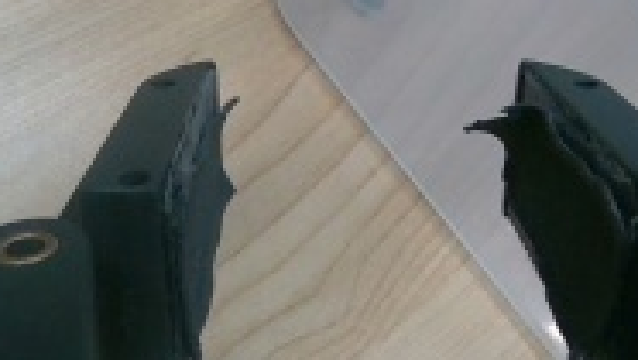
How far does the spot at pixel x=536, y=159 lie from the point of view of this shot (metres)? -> about 0.103 metres
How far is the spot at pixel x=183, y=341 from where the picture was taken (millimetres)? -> about 86 millimetres
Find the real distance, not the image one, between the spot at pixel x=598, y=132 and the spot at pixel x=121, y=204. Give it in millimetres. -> about 57 millimetres
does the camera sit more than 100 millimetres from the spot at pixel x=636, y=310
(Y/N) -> N
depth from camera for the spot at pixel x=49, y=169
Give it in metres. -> about 0.169 metres
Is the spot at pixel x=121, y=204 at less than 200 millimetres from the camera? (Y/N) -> Y
